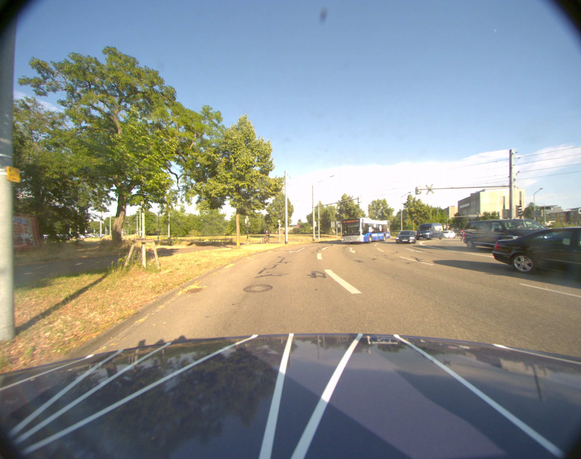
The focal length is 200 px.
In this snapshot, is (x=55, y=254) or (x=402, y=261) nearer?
(x=402, y=261)

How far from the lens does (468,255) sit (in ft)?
40.2

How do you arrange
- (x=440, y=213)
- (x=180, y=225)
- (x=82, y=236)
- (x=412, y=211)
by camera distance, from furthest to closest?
(x=440, y=213)
(x=180, y=225)
(x=412, y=211)
(x=82, y=236)

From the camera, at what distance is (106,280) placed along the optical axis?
5786 millimetres

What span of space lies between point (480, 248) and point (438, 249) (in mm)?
10168

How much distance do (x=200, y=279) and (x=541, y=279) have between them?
10.9m

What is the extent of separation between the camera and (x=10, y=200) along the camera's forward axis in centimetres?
1633

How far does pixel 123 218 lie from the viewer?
17.4 meters

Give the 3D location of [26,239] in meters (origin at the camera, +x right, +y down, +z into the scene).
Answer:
(-14.27, 0.41, 10.98)

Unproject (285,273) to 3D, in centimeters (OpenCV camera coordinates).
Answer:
(-25, 163, 802)

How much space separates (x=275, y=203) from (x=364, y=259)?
2878 cm

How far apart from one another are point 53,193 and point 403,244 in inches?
1283

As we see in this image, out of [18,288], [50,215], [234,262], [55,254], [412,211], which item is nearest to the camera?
[18,288]

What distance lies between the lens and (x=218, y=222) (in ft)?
198

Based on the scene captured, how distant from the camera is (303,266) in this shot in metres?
9.78

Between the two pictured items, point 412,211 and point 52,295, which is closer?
point 52,295

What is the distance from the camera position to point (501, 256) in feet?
23.1

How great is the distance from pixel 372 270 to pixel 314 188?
24.1 metres

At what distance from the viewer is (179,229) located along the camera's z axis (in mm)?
56217

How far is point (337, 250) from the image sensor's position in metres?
17.7

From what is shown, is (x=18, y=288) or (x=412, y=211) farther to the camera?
(x=412, y=211)

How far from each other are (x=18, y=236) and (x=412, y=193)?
5376cm

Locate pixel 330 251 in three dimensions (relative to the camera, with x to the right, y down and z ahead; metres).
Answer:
(3.19, 1.62, 16.59)
